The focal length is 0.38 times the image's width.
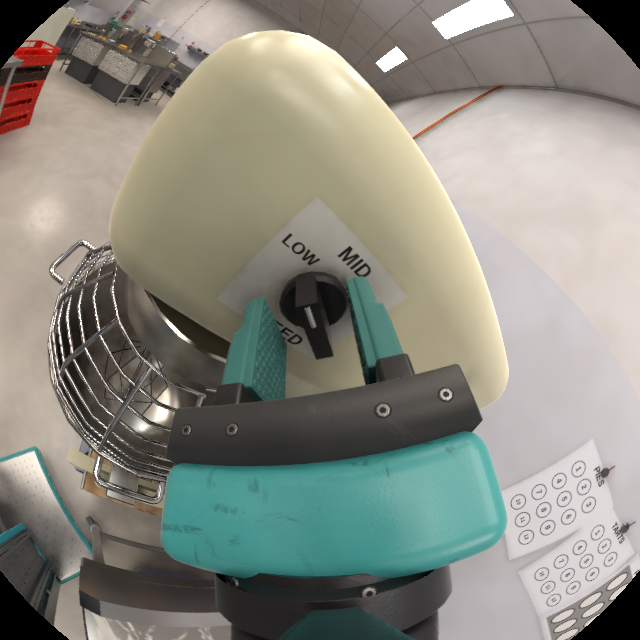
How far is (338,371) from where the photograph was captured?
0.200 metres

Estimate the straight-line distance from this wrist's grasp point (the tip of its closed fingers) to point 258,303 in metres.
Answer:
0.030

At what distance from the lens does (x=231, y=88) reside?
0.213 ft

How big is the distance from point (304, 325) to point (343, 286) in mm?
32

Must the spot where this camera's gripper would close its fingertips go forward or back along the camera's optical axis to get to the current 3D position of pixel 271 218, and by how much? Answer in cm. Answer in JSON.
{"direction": "back", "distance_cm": 2.2}

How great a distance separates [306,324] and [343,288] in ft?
0.101

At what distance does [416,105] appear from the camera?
8.946 feet

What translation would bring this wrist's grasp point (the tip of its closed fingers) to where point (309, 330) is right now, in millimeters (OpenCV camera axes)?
(-1, 8, -12)

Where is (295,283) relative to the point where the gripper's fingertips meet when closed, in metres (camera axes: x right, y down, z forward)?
(-0.009, -0.016, -0.005)

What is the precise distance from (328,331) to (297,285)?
3.1cm

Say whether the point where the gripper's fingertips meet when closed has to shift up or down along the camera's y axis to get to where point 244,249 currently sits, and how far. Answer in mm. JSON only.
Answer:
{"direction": "up", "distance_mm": 34}

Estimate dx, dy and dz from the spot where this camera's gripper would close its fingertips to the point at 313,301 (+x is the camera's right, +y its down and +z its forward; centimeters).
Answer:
(0.1, -0.6, -2.3)

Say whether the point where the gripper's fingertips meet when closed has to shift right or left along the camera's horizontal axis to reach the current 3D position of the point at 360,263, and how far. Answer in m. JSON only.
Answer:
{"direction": "right", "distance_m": 0.026}

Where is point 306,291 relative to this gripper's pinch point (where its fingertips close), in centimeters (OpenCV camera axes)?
(-0.3, -1.1, -1.6)

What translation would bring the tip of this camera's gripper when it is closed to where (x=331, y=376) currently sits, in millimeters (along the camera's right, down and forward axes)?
(14, 51, 73)

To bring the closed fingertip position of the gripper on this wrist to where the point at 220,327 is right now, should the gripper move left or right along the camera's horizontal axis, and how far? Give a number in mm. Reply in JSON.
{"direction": "left", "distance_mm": 65}

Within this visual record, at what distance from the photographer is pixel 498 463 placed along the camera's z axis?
451 millimetres

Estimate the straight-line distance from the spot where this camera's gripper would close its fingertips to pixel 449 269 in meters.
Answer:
0.092

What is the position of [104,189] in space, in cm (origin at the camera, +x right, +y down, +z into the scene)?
(-199.4, -120.7, 140.4)

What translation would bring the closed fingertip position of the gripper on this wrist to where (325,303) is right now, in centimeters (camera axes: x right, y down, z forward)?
(0.7, -0.7, 0.4)
